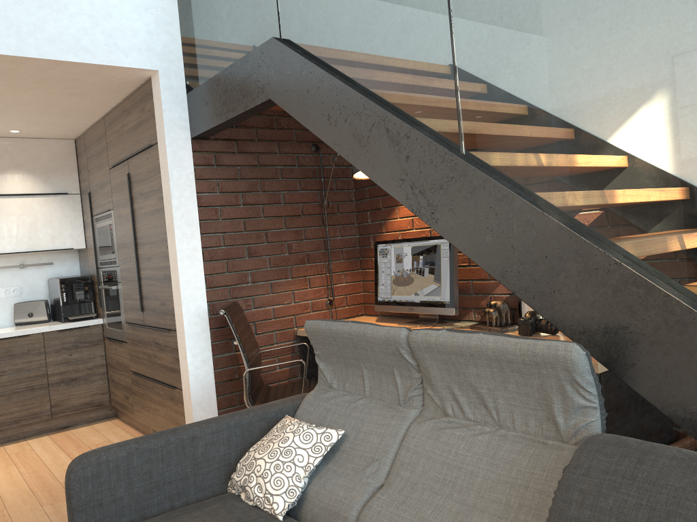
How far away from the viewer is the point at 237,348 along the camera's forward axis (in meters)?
3.78

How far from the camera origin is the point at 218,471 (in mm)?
2290

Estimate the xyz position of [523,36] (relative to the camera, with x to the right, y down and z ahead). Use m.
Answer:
(0.51, -0.66, 1.77)

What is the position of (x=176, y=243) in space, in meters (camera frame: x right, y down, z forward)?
(-1.02, -0.10, 3.57)

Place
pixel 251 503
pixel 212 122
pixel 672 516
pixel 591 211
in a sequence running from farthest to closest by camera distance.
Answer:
pixel 212 122
pixel 251 503
pixel 591 211
pixel 672 516

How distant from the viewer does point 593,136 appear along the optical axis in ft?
5.33

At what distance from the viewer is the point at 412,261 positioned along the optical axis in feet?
12.1

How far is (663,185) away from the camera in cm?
149

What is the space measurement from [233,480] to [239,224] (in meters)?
1.93

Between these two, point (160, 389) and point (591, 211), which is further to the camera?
point (160, 389)

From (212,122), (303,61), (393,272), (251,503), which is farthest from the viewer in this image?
(393,272)

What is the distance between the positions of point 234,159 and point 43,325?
7.86ft

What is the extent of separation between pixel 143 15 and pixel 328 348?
234cm

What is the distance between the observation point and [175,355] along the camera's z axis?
147 inches

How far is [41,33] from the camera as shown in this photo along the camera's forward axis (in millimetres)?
3167

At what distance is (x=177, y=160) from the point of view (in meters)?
3.59

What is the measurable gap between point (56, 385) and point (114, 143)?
2.01 metres

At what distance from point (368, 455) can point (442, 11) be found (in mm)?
1512

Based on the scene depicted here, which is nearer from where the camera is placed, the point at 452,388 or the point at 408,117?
the point at 452,388

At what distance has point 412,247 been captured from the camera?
146 inches

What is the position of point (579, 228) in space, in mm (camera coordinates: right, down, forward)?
(643, -90, 1680)

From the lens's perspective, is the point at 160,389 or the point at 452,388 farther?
the point at 160,389

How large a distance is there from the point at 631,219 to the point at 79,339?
452 cm
